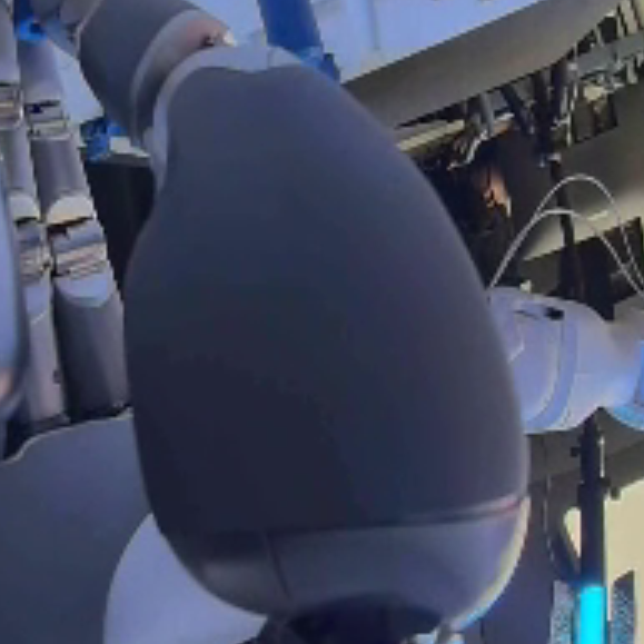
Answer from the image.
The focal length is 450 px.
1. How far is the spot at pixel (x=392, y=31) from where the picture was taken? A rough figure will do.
The spot at pixel (x=392, y=31) sits about 10 in away.
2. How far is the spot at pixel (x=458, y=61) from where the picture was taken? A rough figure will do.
The spot at pixel (x=458, y=61) sits about 17 in away.
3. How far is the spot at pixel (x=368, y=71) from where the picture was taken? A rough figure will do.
The spot at pixel (x=368, y=71) sits about 13 in away.
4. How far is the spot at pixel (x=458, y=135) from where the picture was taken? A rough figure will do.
The spot at pixel (x=458, y=135) sits about 68 in away.
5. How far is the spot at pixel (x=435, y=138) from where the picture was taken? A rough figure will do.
The spot at pixel (x=435, y=138) sits about 72 in away.
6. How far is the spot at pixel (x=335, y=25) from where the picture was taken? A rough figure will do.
The spot at pixel (x=335, y=25) sits about 9 in away.
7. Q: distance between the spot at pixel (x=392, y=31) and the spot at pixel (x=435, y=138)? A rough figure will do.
It comes to 66 in.
